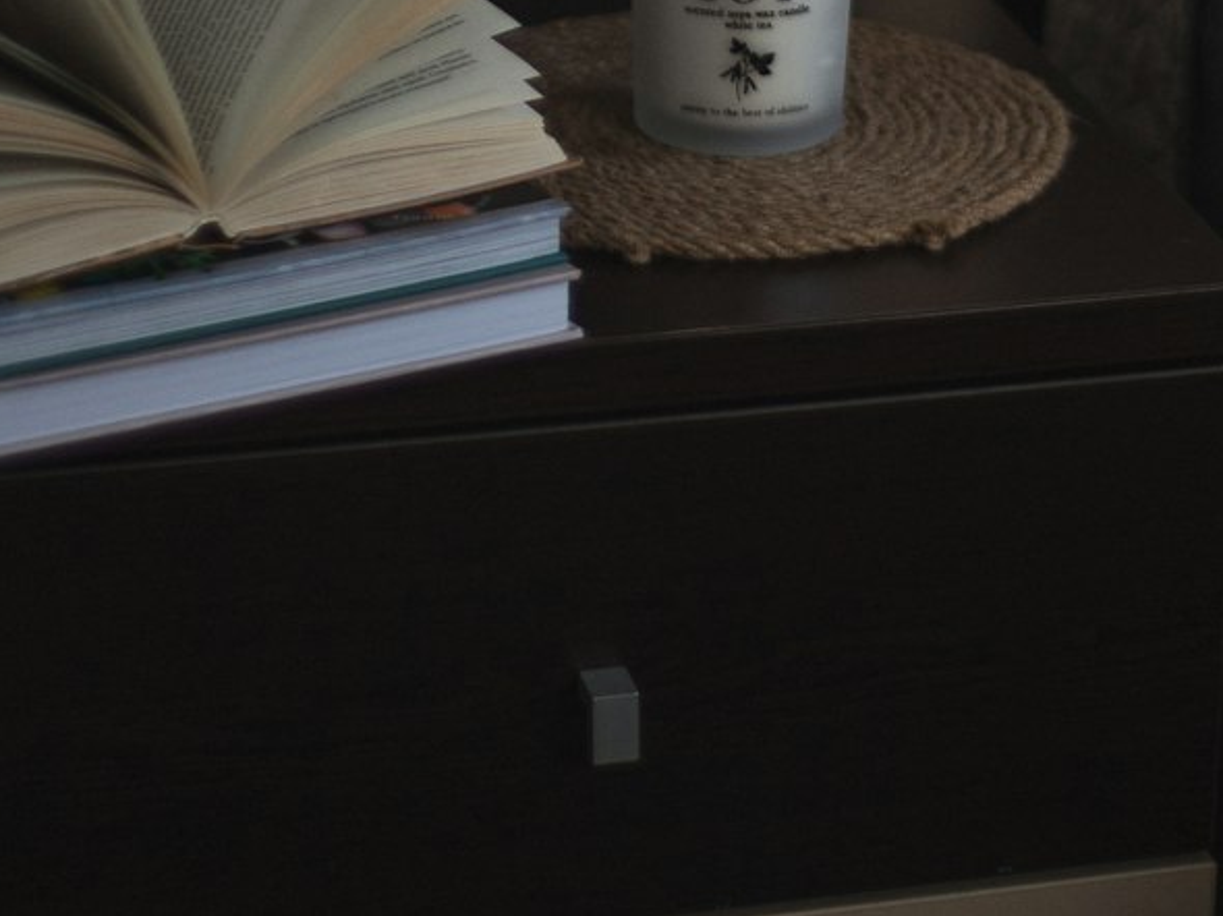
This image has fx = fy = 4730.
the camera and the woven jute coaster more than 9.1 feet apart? no
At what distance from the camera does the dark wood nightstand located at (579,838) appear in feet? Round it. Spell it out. five feet
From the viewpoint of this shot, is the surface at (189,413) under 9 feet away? yes
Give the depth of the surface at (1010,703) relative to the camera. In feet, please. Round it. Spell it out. five feet
